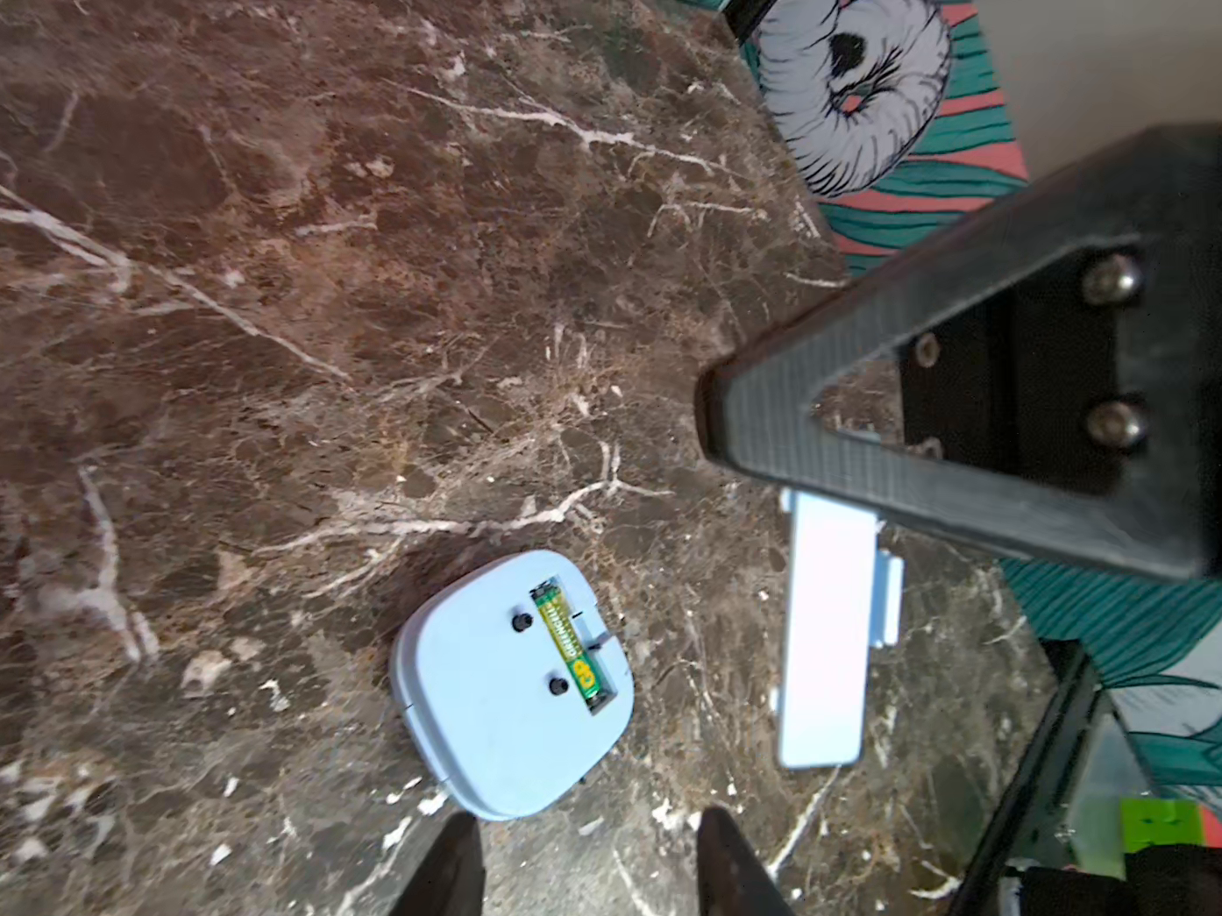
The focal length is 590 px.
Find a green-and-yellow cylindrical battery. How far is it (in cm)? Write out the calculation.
Pixel: (571, 646)
Edge pixels: (541, 583), (600, 703)
Span in the image = sqrt((600 - 541)**2 + (703 - 583)**2) = 134 px
True span ~ 5.7 cm
Distance = focal length * true span / span in the image = 590 * 5.7 / 134 = 25.1 cm
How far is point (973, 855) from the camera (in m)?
0.424
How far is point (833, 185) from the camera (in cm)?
65.3
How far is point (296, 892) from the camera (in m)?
0.214
